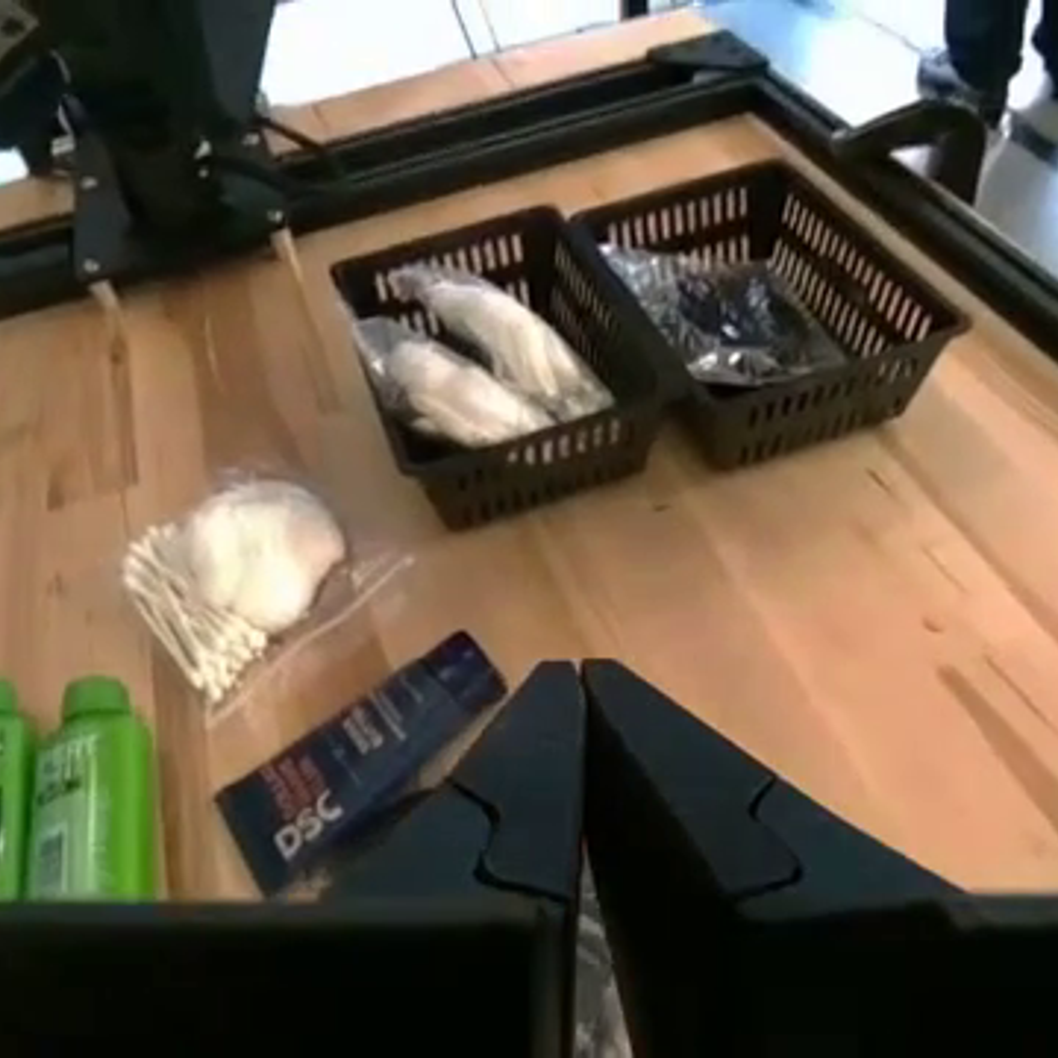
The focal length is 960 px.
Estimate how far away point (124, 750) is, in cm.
31.7
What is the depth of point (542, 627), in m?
0.358
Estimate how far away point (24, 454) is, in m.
0.465
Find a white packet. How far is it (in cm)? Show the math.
Position in the image: (477, 310)
Endpoints: (426, 266), (594, 413)
Apparent size = √((594 − 426)² + (413 − 266)²) = 223 px
True size ≈ 9.4 cm
Depth = focal length × true size ÷ apparent size = 960 × 9.4 ÷ 223 = 40.5 cm
